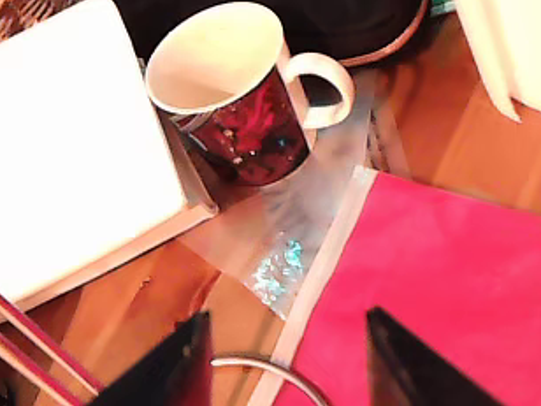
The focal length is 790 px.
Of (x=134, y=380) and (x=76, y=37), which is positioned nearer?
(x=134, y=380)

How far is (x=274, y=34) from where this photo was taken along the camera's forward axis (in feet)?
1.438

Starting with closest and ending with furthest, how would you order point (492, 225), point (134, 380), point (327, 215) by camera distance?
point (134, 380) → point (492, 225) → point (327, 215)

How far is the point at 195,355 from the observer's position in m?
0.116

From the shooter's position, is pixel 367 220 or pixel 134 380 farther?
pixel 367 220

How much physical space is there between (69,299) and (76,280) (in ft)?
0.122

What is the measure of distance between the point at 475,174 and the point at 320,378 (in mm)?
135

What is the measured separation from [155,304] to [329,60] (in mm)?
169

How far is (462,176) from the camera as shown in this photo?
0.426m

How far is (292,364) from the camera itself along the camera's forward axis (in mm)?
400

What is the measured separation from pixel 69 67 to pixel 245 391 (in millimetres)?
207

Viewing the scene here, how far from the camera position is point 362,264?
415 mm

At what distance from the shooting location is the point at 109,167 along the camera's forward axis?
428mm

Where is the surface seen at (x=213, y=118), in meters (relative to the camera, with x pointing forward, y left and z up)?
(0.417, 0.030, 0.045)

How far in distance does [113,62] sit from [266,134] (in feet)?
0.319

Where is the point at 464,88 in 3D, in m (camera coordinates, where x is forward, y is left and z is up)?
(0.460, -0.113, 0.066)

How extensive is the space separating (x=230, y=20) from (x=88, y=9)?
8.4 centimetres

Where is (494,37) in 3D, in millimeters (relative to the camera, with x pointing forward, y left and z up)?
(392, -111, 82)

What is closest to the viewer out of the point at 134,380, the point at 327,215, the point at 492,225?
the point at 134,380

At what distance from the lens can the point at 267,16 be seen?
439 millimetres

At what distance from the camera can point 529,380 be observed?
0.348 m

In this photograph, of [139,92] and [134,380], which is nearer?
[134,380]

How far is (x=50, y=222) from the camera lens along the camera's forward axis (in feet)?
1.408
